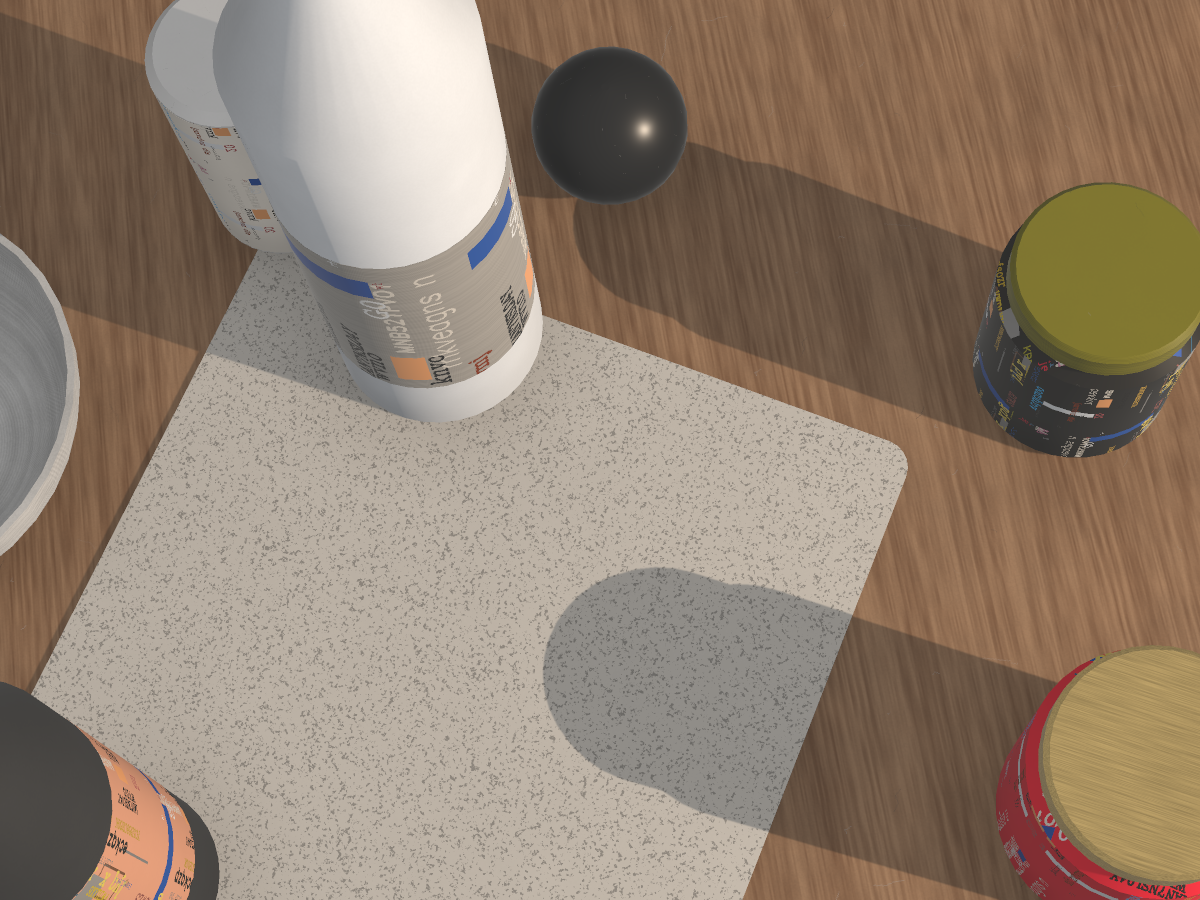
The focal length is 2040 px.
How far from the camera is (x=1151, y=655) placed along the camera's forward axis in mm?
706

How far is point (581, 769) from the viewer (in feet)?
2.663

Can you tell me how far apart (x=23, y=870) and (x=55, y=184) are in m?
0.394

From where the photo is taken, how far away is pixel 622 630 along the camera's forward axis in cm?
83.0

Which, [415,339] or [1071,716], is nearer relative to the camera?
[1071,716]

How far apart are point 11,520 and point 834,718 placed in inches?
13.06

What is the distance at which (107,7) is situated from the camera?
946mm

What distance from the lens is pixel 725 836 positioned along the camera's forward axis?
2.623 ft

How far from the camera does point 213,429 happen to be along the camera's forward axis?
0.870 metres

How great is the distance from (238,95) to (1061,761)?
0.352 m

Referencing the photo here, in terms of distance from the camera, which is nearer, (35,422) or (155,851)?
(155,851)

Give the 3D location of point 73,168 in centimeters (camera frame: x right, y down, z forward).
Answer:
(-23.7, -12.6, 91.8)

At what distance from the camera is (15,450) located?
0.867 metres

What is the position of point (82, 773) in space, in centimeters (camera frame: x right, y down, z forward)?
(-16.1, 10.1, 63.7)

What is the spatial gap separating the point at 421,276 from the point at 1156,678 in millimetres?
292

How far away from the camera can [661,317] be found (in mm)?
877

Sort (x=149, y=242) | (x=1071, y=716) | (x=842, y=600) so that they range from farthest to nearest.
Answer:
(x=149, y=242) > (x=842, y=600) > (x=1071, y=716)

